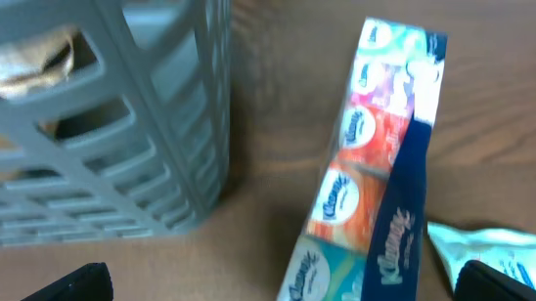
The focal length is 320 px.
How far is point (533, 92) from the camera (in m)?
0.315
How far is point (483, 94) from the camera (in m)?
0.313
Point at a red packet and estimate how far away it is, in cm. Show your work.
Position in the image: (372, 133)
Edge pixels: (341, 129), (399, 145)
Size in the image = √((399 − 341)² + (145 − 129)²) = 60 px
Physical size ≈ 4.0 cm
Depth = focal length × physical size / size in the image = 320 × 4.0 / 60 = 21.3 cm
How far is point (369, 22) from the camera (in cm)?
28.1
